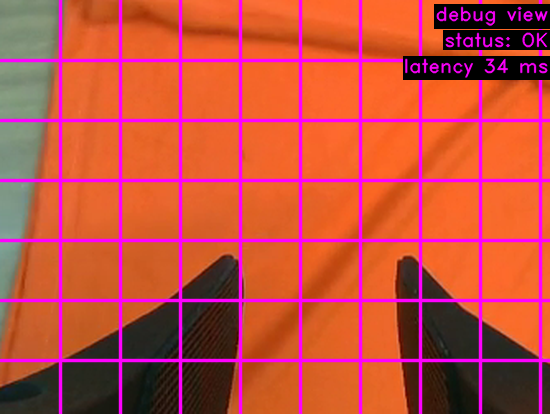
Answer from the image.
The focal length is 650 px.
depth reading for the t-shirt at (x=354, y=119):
336 mm
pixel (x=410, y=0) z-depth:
354 mm
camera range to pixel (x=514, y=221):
363 mm
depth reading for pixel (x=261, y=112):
320 mm
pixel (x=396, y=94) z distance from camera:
345 mm
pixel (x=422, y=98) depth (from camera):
350 mm
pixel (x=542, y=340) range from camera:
362 mm
